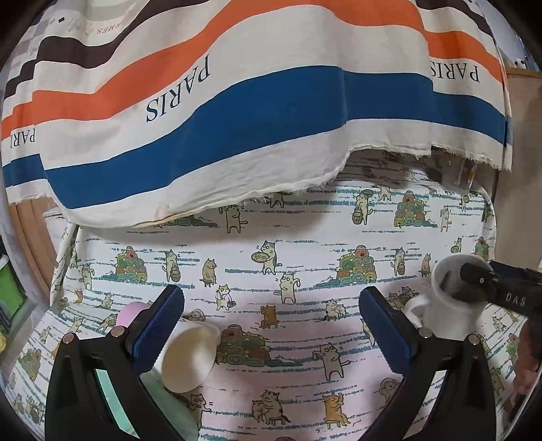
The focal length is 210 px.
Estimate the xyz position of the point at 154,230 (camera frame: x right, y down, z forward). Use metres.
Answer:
(-0.184, 0.006, 0.298)

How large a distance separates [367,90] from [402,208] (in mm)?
195

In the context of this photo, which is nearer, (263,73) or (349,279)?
(263,73)

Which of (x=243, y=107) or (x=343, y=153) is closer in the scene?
(x=243, y=107)

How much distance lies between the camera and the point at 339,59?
0.155 m

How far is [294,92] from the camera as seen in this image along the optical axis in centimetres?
14.9

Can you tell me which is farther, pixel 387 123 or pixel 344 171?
pixel 344 171

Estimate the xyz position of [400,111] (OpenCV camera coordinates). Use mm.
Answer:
(164, -144, 194)

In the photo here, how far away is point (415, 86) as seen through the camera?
16.7 centimetres

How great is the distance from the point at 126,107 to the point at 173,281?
0.928ft

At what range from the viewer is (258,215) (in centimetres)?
29.8

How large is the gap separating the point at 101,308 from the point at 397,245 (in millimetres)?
542

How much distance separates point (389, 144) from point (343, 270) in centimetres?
20.5

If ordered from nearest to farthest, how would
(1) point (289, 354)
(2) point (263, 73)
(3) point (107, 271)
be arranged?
(2) point (263, 73), (1) point (289, 354), (3) point (107, 271)

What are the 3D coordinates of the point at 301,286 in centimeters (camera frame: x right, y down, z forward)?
(4.9, 9.3, 31.1)

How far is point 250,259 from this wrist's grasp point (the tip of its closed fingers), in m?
0.185

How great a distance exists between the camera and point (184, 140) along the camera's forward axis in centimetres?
19.0

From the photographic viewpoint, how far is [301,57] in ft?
0.448

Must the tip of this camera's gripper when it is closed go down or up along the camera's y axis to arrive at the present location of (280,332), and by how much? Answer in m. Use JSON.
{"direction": "down", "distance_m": 0.100}

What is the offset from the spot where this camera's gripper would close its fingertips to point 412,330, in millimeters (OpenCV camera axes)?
(58, 7, -69)

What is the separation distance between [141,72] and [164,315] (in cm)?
30.5

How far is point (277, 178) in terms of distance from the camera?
0.183 metres

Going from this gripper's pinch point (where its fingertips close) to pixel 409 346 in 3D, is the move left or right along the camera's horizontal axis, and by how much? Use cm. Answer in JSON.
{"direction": "right", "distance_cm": 5.1}

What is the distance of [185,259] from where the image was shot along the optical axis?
308mm

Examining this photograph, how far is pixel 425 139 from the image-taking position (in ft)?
0.635

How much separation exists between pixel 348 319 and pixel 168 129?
336 mm

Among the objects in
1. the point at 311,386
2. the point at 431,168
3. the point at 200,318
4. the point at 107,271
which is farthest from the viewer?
the point at 431,168
